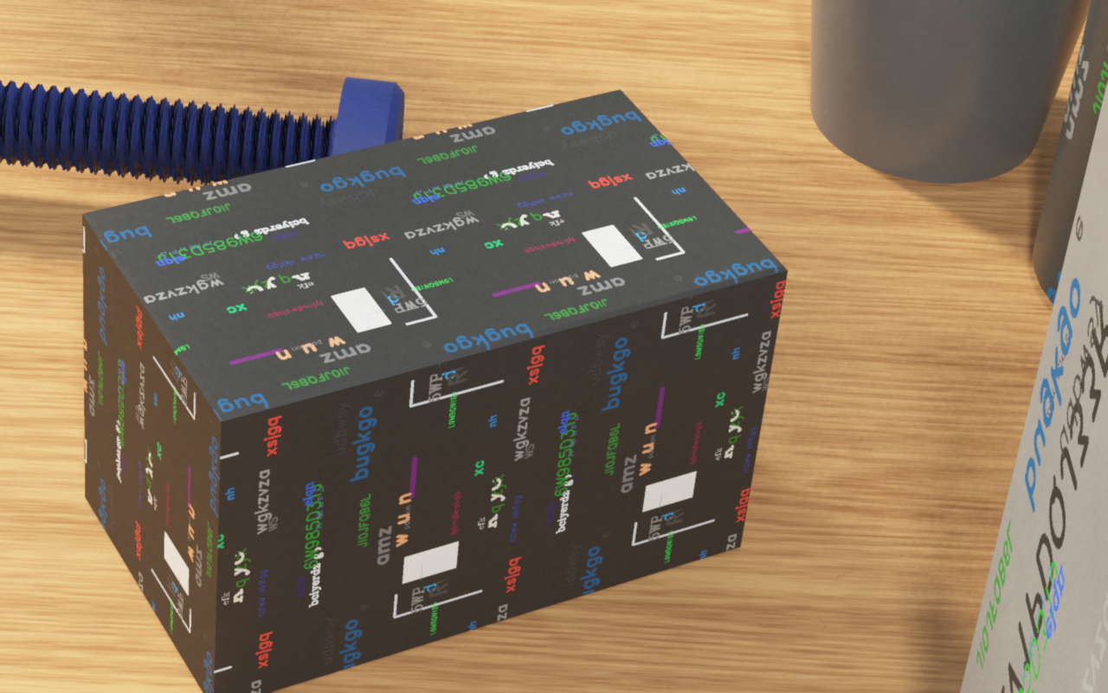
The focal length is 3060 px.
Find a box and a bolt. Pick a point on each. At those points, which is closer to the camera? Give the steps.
Box: at (421, 387), depth ≈ 56.3 cm
Bolt: at (185, 132), depth ≈ 69.4 cm
Comparison: 56.3 < 69.4
Answer: box
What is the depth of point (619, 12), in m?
0.80
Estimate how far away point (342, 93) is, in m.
0.69
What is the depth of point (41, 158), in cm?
69.9
